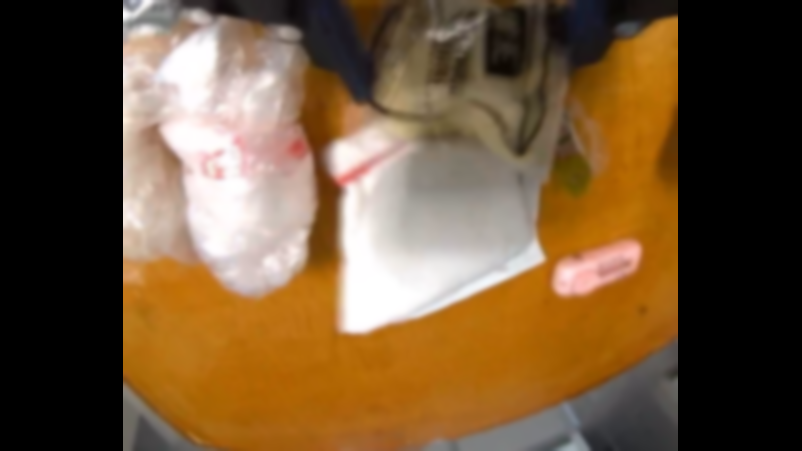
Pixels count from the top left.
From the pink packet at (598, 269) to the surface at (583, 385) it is 0.185 m.
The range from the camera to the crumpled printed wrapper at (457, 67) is 0.093 m.
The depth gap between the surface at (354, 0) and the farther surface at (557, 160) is 0.039 m.
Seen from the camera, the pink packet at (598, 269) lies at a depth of 0.157 m.
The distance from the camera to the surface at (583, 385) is 0.260 m.
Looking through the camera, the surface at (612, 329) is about 0.215 m away.
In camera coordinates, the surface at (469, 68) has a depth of 0.093 m.
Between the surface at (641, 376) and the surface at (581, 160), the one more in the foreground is the surface at (581, 160).
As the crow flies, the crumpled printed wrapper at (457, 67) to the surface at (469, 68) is 0.004 m.
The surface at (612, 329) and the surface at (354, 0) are 0.280 m apart.
